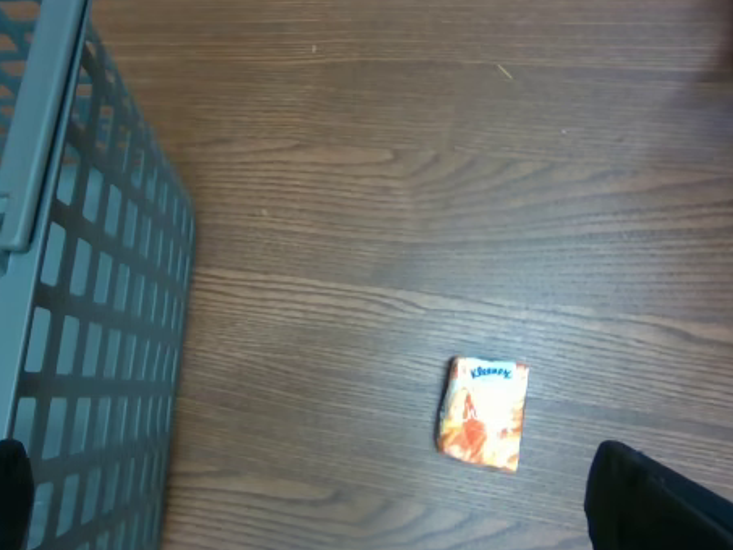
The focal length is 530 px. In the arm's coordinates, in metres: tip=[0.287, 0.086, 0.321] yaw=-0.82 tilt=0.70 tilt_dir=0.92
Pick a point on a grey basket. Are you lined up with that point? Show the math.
Grey basket: at (10, 183)
Spot straight below the gripper: (357, 426)
Offset right in the picture ≈ -0.112 m
Offset up in the picture ≈ 0.088 m
Picture right, in the arm's axes = (cos(yaw), sin(yaw)) = (cos(-0.82), sin(-0.82)) = (0.682, -0.731)
Picture up, in the arm's axes = (-sin(yaw), cos(yaw)) = (0.731, 0.682)
Move = offset right · picture right + offset up · picture up = -0.112 · (0.682, -0.731) + 0.088 · (0.731, 0.682) = (-0.012, 0.142) m
Target = tip + move = (0.287, 0.086) + (-0.012, 0.142) = (0.275, 0.228) m
Distance to move = √((-0.012)² + 0.142²) = 0.143 m
Lined up (within 0.02 m)? 0.143 ≥ 0.02, so no
